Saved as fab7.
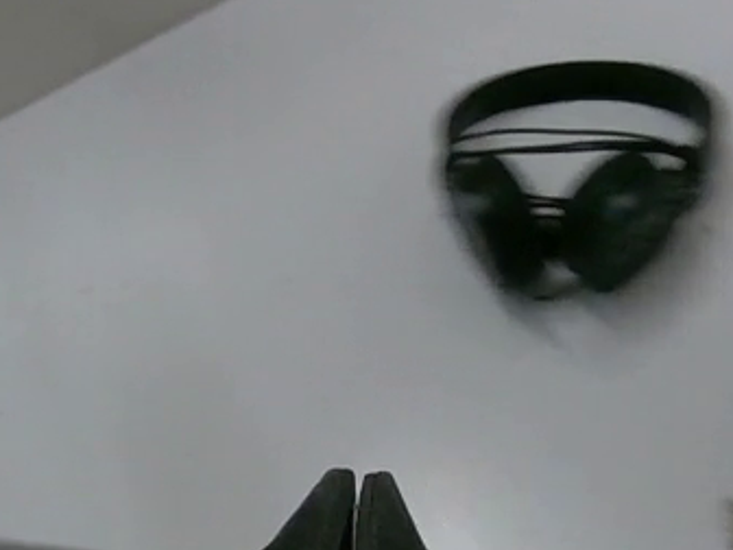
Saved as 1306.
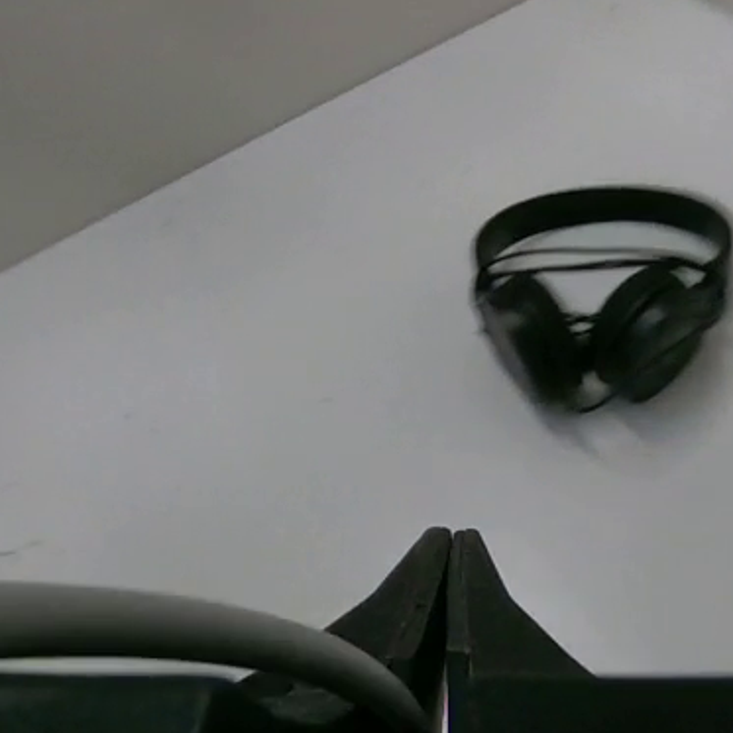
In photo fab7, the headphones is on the right.
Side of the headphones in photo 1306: right.
